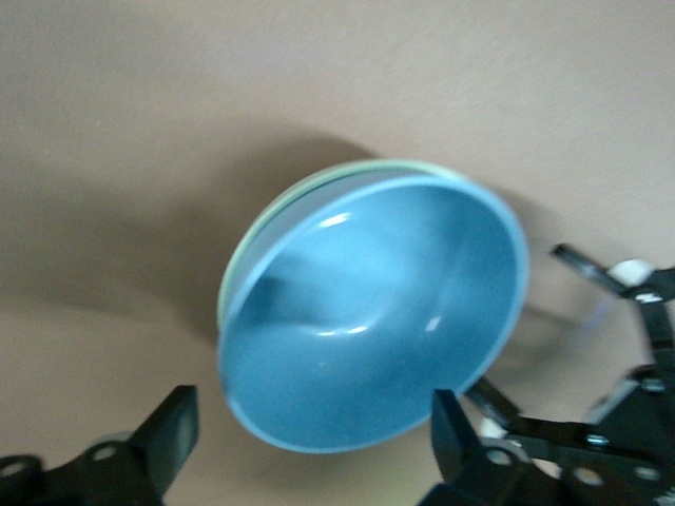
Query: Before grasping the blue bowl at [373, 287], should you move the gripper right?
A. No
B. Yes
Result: B
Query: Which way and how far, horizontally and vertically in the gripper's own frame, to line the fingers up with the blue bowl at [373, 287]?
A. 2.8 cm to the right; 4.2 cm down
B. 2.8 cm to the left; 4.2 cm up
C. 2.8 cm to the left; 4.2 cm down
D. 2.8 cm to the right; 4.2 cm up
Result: D
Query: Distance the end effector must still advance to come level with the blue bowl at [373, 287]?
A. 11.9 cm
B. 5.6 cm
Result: B
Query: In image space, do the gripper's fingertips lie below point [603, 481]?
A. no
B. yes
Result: A
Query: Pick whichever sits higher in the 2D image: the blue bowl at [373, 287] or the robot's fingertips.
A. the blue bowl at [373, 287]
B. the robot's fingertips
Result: A
